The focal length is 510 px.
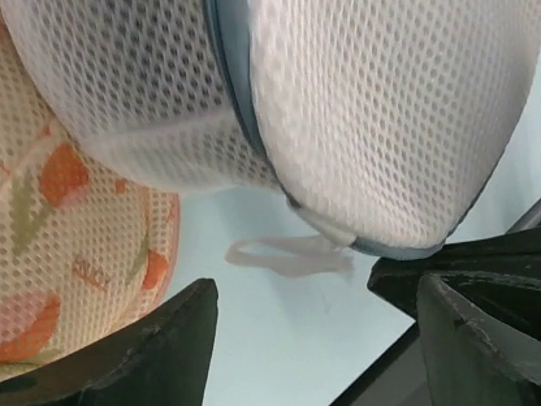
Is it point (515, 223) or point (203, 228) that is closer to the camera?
point (203, 228)

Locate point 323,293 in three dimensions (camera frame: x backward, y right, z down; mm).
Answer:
(-308, 33, 55)

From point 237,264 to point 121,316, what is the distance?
76mm

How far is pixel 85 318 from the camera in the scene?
0.186 meters

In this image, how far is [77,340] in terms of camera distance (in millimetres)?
185

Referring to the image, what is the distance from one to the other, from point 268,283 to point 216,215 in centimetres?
5.1

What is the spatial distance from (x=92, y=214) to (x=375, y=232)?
0.101m

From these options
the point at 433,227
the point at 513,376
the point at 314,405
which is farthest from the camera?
the point at 314,405

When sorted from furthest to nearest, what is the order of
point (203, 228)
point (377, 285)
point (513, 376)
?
point (203, 228)
point (377, 285)
point (513, 376)

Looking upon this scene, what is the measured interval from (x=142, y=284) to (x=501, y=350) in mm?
160

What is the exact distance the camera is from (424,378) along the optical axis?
14.67 inches

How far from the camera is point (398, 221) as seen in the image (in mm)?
156

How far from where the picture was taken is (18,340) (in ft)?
0.536

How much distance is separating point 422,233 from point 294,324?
5.83 inches

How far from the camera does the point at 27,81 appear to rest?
0.569 feet

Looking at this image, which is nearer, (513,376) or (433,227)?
(513,376)

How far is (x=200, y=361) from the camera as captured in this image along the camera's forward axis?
0.132 meters

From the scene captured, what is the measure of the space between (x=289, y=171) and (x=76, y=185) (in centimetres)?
9.0

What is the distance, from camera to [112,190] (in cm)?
19.5

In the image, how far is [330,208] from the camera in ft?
0.439

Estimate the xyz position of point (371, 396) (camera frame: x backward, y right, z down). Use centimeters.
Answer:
(-33.8, 6.9, 13.3)

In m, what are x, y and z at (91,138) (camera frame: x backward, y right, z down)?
(-0.167, -0.056, -0.020)

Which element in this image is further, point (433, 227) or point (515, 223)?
point (515, 223)
